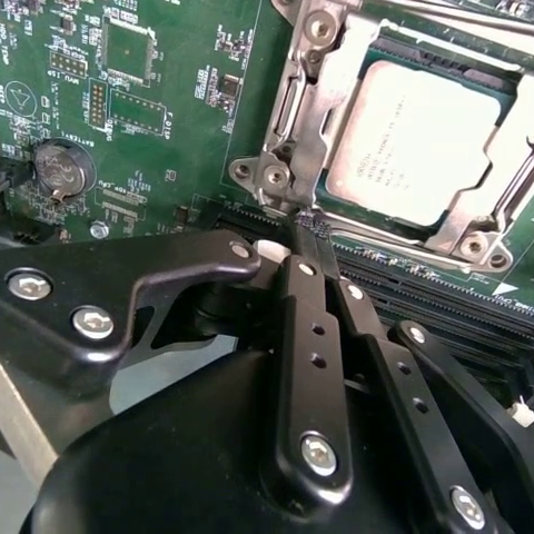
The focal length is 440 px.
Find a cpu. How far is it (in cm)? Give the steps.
Position in the image: (415, 138)
Edge pixels: (390, 216), (442, 77)
Span in the image = √((442 − 390)² + (216 − 77)²) = 148 px
True span ≈ 4.3 cm
Depth = focal length × true span / span in the image = 440 × 4.3 / 148 = 12.8 cm
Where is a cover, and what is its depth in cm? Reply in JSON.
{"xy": [493, 213], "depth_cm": 14.0}
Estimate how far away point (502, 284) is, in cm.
15.8
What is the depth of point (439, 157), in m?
0.13
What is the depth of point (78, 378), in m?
0.07
